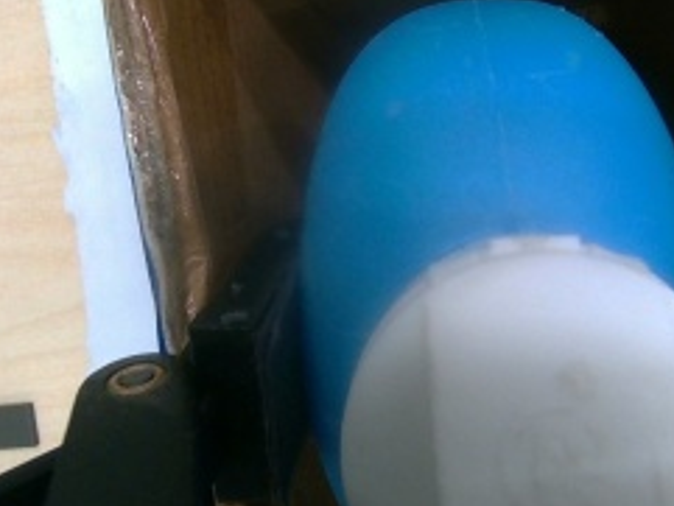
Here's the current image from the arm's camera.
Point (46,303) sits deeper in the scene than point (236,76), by 8 inches.
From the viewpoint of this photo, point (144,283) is 11 inches away.
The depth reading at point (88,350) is 12 inches.
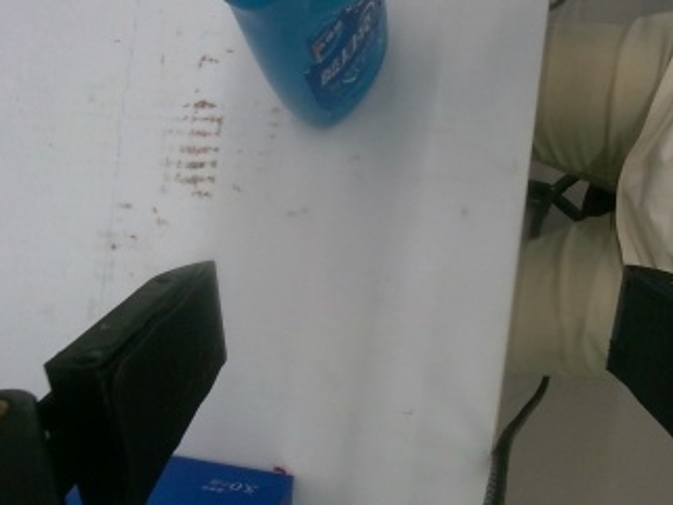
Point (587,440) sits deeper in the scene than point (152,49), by 22 inches.
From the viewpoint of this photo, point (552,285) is 17 inches away.
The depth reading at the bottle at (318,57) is 9 inches.
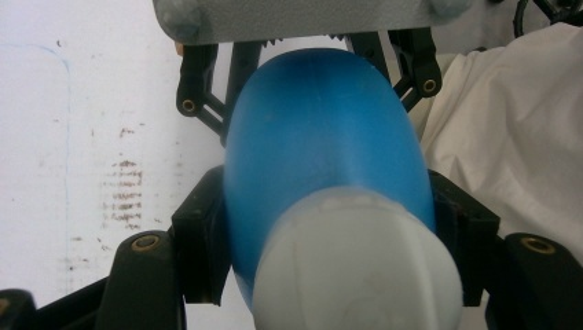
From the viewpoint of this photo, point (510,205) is 13 inches away.
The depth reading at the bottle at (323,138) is 3 inches.
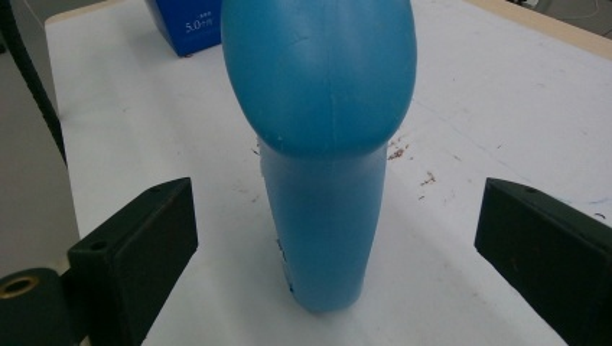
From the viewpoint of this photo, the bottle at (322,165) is 3 inches away.
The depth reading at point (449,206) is 9 inches.
